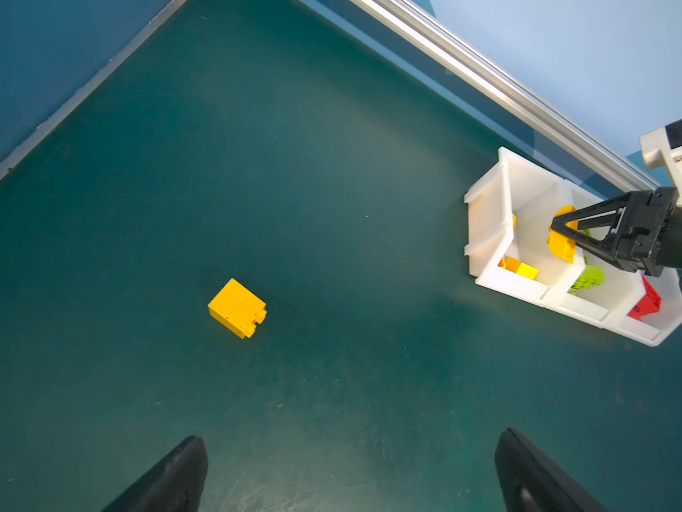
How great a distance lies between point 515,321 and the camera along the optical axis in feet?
1.29

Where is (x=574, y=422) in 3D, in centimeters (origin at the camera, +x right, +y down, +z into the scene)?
(31.5, 21.0, 36.7)

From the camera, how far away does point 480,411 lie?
1.076 ft

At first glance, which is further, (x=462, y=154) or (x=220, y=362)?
(x=462, y=154)

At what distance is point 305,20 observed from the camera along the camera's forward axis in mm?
457

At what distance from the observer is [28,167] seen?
269 mm

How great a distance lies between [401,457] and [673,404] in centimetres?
51.4

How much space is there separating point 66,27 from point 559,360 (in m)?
0.69

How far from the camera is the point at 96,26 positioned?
0.33m

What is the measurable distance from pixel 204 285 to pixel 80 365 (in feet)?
0.35

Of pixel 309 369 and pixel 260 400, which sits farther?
pixel 309 369

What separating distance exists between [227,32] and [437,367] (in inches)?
19.15

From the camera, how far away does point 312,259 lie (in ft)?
1.07

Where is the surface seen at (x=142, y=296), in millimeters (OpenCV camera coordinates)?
(-178, 35, 261)

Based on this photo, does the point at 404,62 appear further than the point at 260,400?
Yes

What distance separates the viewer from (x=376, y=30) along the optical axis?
18.91 inches

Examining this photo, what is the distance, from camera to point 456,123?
1.618 feet
